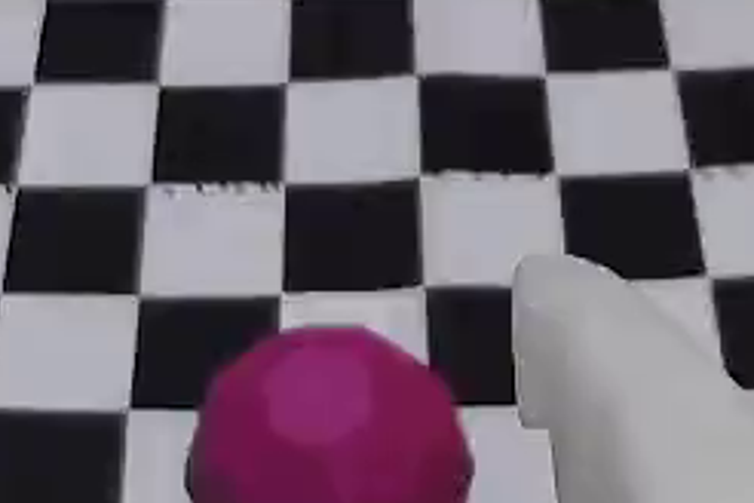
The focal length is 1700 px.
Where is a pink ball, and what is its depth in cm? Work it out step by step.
Location: (332, 461)
Edges: (188, 469), (470, 469)
Apparent size = 470 - 188 = 282 px
Real size ≈ 3.2 cm
Distance = focal length · real size / apparent size = 1700 · 3.2 / 282 = 19.3 cm
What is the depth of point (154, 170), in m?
0.250
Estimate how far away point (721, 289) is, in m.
0.232
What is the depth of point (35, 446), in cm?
21.6
